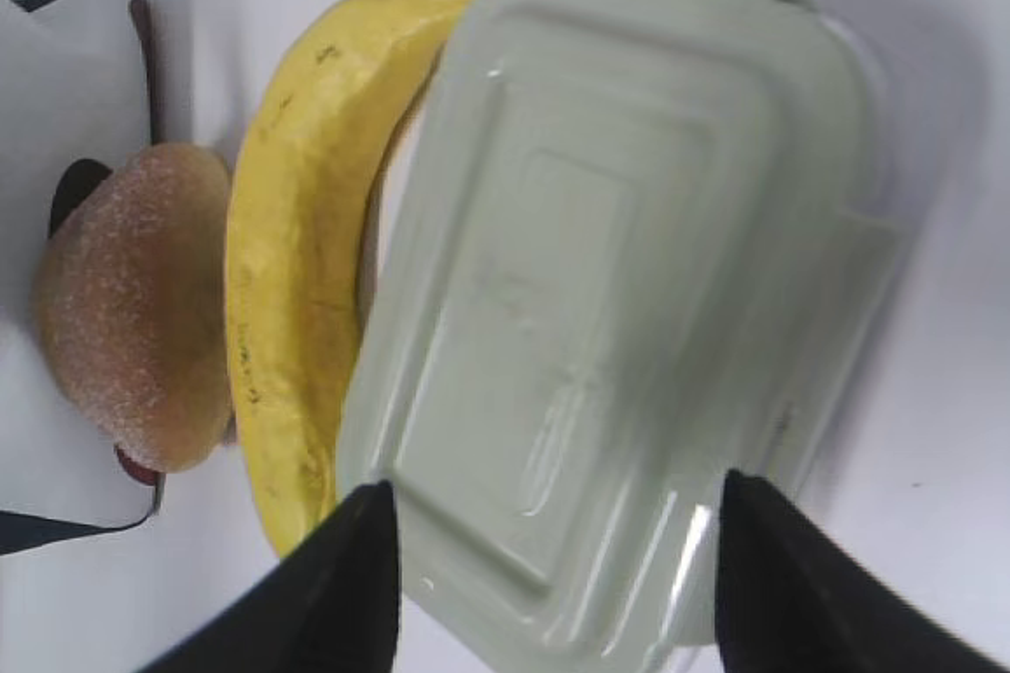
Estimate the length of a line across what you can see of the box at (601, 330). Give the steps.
Physical span ~ 10.5 cm
Endpoints: (385, 272), (839, 395)
Span in pixels = sqrt((839 - 385)**2 + (395 - 272)**2) = 470 px
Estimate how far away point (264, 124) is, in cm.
26.3
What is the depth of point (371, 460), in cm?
20.4
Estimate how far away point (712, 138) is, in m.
0.151
